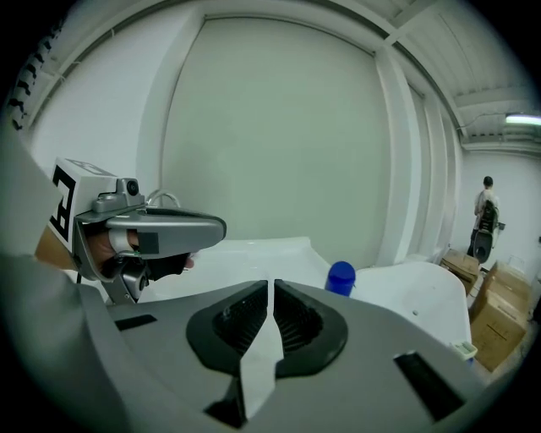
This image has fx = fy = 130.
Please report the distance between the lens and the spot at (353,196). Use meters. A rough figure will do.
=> ~0.72m.
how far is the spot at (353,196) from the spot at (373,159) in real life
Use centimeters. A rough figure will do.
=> ~32cm.
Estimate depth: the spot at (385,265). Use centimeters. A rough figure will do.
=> ~83cm.
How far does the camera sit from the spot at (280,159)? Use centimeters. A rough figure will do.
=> ~60cm.
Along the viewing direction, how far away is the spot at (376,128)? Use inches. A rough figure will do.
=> ~26in.
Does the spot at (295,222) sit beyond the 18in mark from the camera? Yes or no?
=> Yes.
